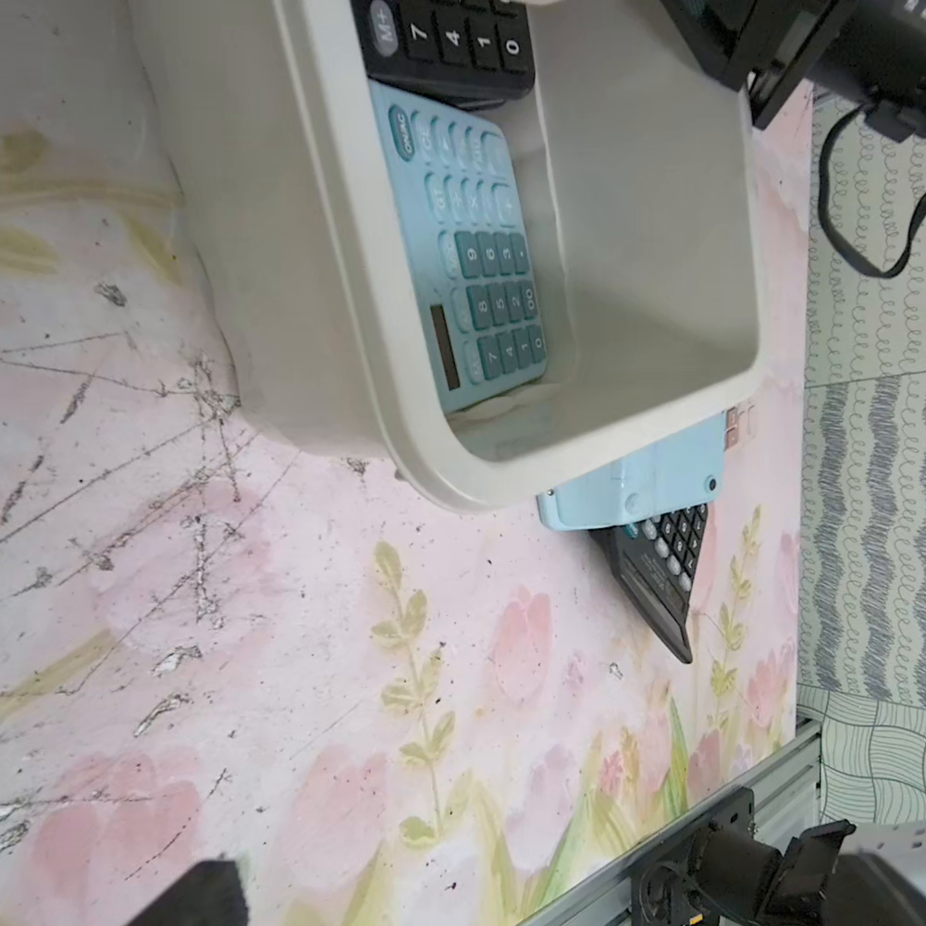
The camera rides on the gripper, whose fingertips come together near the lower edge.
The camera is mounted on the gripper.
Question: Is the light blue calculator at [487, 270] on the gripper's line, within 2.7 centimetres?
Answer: no

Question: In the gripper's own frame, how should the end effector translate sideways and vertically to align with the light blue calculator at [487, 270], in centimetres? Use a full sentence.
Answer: Aligning the claw with the light blue calculator at [487, 270] in gripper coordinates takes 2.3 centimetres left and 6.2 centimetres up.

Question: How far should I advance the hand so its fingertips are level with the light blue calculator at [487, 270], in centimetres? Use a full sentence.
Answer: Along the gripper's pointing direction, the light blue calculator at [487, 270] lies ahead of the fingertips by 25.3 centimetres.

